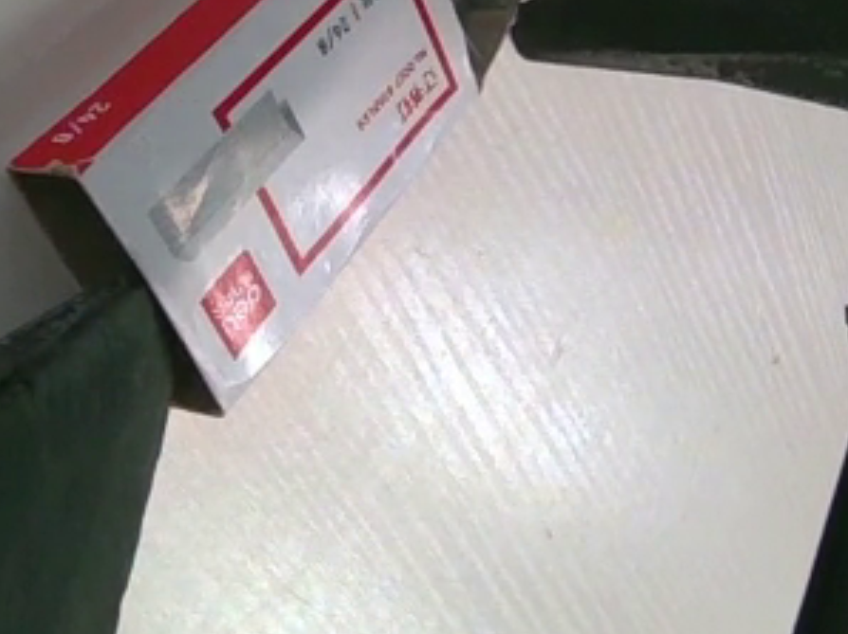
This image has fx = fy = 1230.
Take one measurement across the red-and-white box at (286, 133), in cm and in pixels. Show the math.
Actual size: about 3.9 cm
Opposite edges: (182, 15), (368, 226)
Size in pixels = sqrt((368 - 182)^2 + (226 - 15)^2) = 281 px
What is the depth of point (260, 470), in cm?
17.1
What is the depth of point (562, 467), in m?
0.240
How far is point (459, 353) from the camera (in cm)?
21.2
